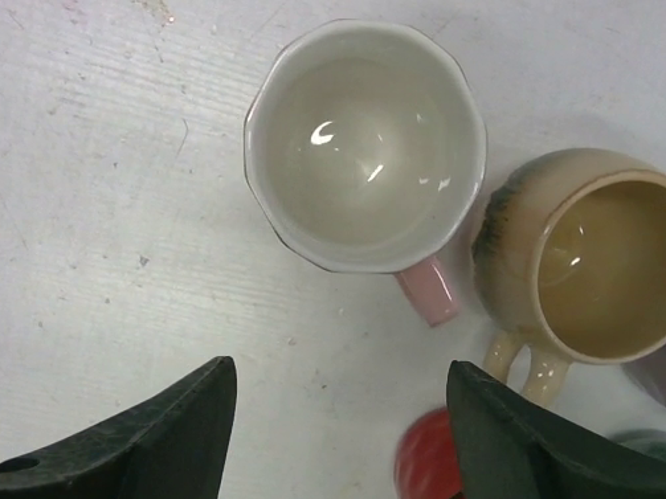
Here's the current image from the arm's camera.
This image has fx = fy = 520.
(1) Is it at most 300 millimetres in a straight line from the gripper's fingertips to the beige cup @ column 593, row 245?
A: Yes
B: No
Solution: A
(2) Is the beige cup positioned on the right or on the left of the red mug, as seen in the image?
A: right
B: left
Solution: A
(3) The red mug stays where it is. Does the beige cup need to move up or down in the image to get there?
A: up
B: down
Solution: B
